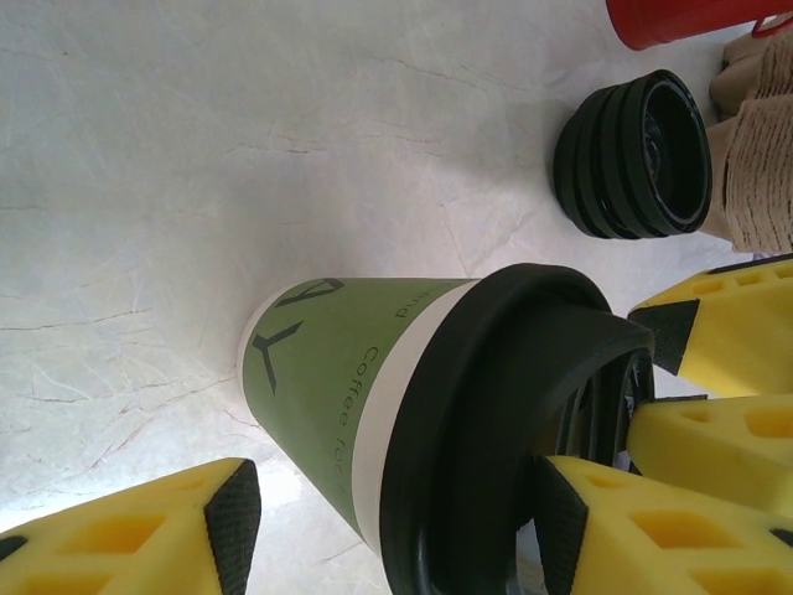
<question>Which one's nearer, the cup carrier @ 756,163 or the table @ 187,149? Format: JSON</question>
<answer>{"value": "table"}</answer>
